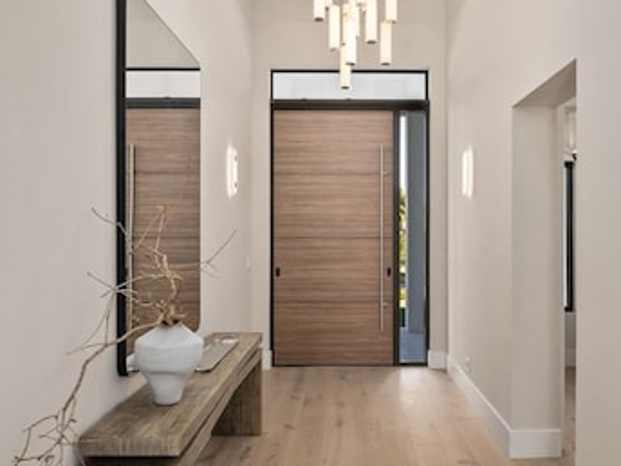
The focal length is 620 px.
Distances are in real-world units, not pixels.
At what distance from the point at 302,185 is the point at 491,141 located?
7.57 ft

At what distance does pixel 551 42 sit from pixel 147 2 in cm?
181

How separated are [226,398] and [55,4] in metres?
1.75

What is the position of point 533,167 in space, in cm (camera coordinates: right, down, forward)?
(127, -37, 346)

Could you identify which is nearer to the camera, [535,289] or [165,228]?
[165,228]

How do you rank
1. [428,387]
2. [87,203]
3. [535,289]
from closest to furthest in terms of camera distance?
[87,203]
[535,289]
[428,387]

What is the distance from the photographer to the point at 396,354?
5.85m

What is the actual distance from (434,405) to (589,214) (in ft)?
8.36

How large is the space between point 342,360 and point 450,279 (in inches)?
50.4

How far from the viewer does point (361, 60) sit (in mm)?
5859

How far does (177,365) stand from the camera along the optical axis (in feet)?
7.32

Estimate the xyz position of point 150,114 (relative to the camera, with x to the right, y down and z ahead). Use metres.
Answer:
(-0.68, -0.50, 2.73)

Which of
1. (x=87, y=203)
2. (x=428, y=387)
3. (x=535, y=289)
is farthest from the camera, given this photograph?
(x=428, y=387)

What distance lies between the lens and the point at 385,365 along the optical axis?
5.84m

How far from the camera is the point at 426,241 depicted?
19.0ft

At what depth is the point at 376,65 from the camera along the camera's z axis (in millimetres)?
5860

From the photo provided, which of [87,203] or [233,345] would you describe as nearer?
[87,203]

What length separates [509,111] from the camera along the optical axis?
3510 mm

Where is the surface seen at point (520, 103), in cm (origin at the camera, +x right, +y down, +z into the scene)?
(117, -71, 338)

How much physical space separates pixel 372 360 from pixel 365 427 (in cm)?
183

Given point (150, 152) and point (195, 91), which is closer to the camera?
point (150, 152)

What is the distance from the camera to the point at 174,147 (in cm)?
299

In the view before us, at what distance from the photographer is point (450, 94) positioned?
5633mm
